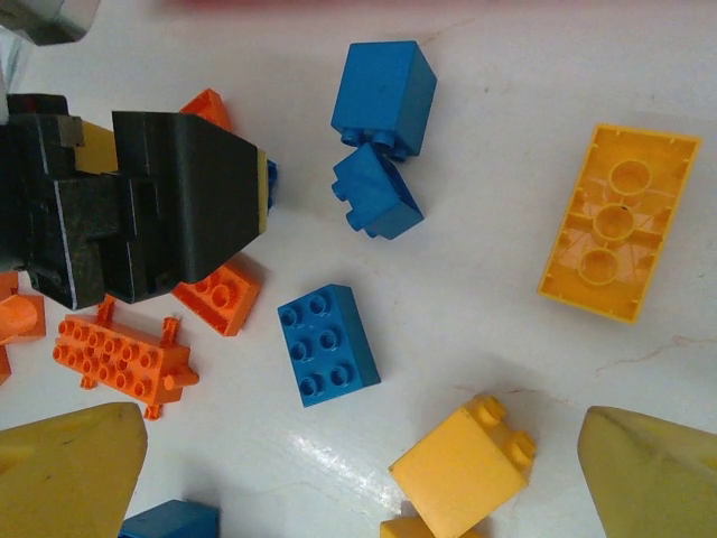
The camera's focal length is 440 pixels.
Which object has the smaller distance to the gripper's fingertips, the blue brick at (329, 352) or the toothed orange bar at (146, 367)? -> The blue brick.
To get the toothed orange bar over to the yellow brick at (472, 464), would it have to move closer to the camera or farther from the camera? -> Closer.
Picture the camera frozen in place: which way must the yellow brick at (472, 464) move to reach the horizontal centre of the image? -> Left.
Up or down in the image: which way must the yellow brick at (472, 464) move to reach the toothed orange bar? -> Up.
